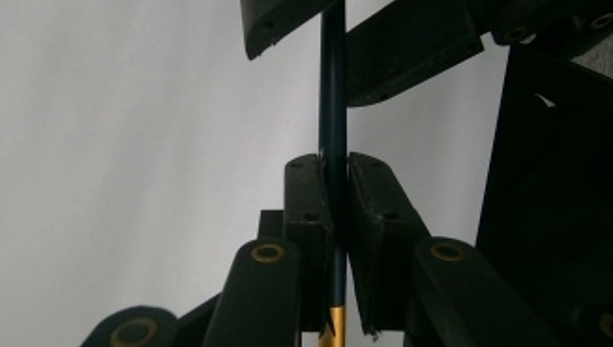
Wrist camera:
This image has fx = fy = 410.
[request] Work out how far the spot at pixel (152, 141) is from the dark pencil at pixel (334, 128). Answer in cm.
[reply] 13.8 centimetres
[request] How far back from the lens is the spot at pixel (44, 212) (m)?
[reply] 0.190 metres
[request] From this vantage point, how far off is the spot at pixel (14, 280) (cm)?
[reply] 18.6 centimetres
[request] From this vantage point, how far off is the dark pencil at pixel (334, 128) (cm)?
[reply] 9.1 centimetres
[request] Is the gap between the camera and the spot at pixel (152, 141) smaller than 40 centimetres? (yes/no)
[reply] yes
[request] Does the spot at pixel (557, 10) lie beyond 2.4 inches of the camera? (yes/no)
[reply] yes
